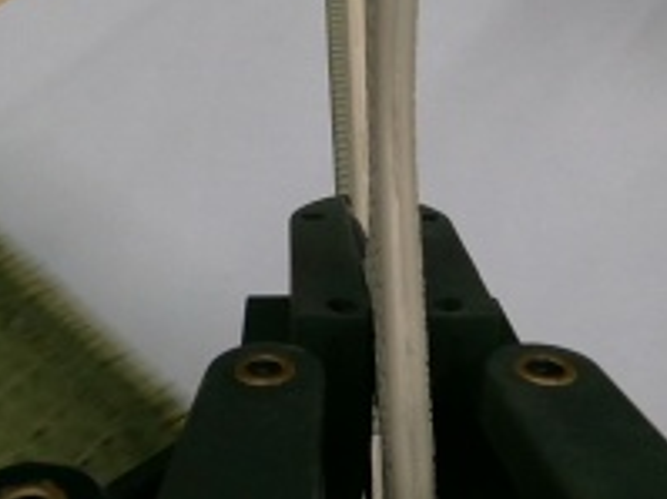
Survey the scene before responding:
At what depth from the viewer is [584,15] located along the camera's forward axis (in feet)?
1.411

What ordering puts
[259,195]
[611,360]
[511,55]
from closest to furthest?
[611,360] → [259,195] → [511,55]

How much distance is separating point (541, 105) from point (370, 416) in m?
0.340

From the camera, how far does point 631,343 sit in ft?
1.070

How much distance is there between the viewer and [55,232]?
34.7 centimetres

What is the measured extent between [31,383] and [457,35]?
0.292 meters

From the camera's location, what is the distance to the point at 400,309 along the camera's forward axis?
80 millimetres

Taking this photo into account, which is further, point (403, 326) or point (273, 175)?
point (273, 175)

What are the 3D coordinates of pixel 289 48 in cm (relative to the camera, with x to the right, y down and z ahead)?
(-2.5, -11.3, 41.2)

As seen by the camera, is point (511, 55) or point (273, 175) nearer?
point (273, 175)

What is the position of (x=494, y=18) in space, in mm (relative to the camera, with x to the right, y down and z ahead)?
(93, -134, 427)

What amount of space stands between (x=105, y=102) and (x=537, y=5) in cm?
25.5

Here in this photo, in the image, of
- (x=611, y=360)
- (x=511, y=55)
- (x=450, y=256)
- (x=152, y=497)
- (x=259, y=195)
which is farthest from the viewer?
(x=511, y=55)

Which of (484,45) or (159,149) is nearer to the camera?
(159,149)

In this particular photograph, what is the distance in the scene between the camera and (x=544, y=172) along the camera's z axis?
0.373m

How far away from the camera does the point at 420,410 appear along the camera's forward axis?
7.8cm

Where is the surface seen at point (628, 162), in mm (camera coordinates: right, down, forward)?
(152, -45, 377)

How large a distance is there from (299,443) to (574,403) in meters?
0.028

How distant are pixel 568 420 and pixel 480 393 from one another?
1.2 centimetres

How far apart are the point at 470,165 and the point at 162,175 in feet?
0.512

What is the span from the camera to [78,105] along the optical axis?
0.388 m

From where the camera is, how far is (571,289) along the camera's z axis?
339 millimetres

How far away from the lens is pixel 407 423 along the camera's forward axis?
77 mm
